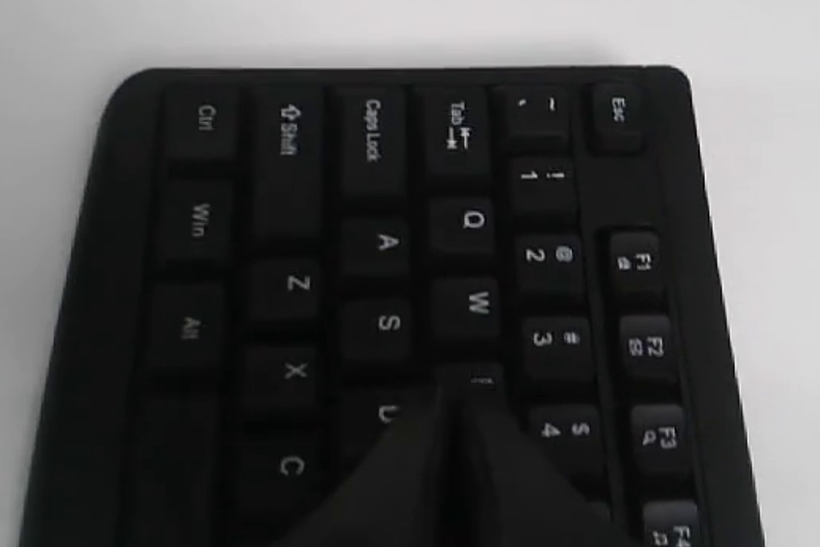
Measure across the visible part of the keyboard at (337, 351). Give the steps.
Real size ≈ 14.3 cm
Edges: (49, 377), (724, 317)
Size in pixels = √((724 − 49)² + (377 − 317)²) = 678 px
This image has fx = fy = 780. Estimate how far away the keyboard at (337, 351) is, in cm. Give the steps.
Distance = focal length × real size / size in pixels = 780 × 14.3 / 678 = 16.5 cm
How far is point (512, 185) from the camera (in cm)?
17.4
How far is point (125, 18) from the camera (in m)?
0.205
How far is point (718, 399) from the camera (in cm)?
16.5
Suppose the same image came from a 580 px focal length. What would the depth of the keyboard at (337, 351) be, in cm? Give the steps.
Distance = focal length × real size / size in pixels = 580 × 14.3 / 678 = 12.2 cm
